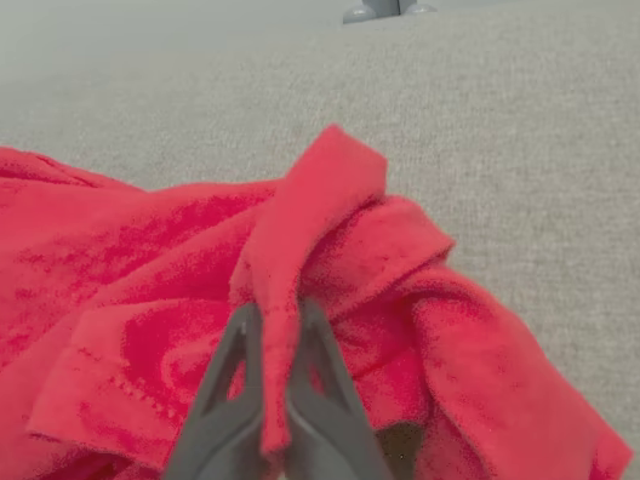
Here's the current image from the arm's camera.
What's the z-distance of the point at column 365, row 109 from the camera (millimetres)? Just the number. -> 269
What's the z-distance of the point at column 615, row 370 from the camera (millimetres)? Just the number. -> 157
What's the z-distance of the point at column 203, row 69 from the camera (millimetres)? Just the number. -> 352
